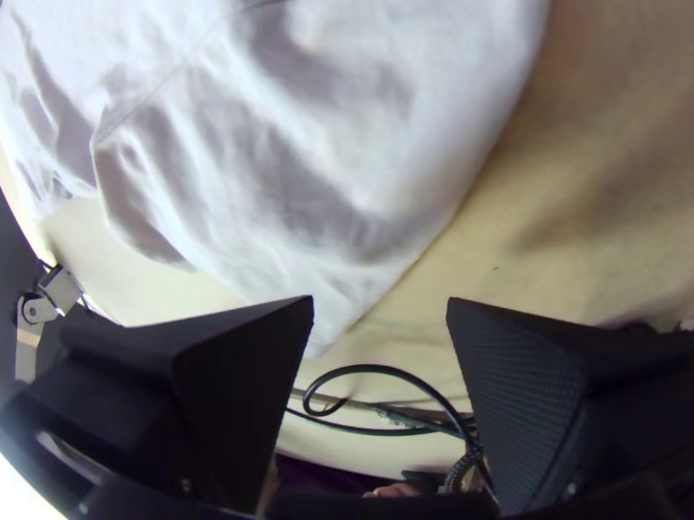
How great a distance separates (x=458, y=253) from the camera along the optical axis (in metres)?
0.124

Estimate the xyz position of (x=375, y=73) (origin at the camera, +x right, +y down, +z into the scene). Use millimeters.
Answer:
(7, -53, 84)

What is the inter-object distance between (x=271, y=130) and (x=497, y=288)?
109 millimetres

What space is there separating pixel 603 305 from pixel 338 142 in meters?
0.135

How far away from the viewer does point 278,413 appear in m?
0.084

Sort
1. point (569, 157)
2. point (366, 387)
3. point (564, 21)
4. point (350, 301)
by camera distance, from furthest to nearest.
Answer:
1. point (366, 387)
2. point (350, 301)
3. point (569, 157)
4. point (564, 21)

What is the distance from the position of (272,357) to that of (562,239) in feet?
0.345

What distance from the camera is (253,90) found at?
3.93 inches

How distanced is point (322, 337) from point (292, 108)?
0.435ft

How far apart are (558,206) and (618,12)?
0.226 ft

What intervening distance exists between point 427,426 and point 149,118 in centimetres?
26.2

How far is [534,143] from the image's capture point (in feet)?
0.278

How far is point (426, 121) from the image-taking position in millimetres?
90

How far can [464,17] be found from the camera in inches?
2.56

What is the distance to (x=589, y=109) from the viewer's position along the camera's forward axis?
70 millimetres

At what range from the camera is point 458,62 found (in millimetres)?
74

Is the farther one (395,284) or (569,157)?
(395,284)

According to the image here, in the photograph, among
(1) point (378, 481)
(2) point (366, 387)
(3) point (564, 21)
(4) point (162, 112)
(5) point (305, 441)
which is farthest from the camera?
(1) point (378, 481)

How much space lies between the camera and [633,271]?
0.099 meters

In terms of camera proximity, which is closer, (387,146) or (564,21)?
(564,21)

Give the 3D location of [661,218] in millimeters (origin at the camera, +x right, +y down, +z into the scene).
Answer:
(116, -11, 80)

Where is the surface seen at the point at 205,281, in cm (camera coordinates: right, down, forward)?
(-9.3, 1.6, 20.6)

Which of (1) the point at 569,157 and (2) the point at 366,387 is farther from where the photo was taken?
(2) the point at 366,387
